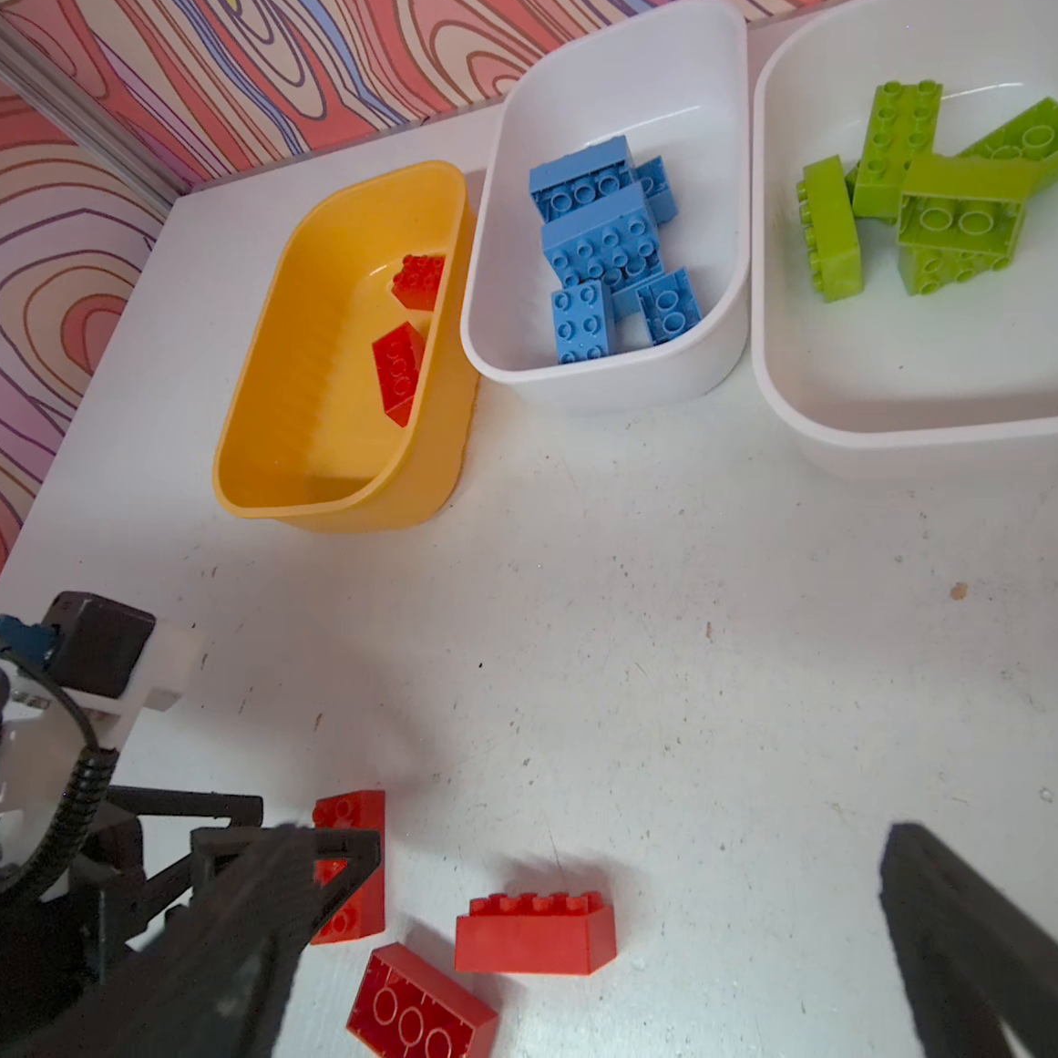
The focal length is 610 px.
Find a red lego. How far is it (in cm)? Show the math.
Location: (536, 934)
Endpoints: (457, 933), (615, 933)
Size in the image = 615 - 457 = 158 px
Physical size: about 6.9 cm
Distance = focal length * physical size / size in the image = 610 * 6.9 / 158 = 26.6 cm
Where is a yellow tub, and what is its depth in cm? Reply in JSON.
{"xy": [317, 463], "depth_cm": 45.6}
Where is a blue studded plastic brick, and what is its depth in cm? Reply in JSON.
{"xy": [579, 303], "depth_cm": 35.4}
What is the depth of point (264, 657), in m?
0.413
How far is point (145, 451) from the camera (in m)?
0.562
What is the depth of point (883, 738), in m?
0.257
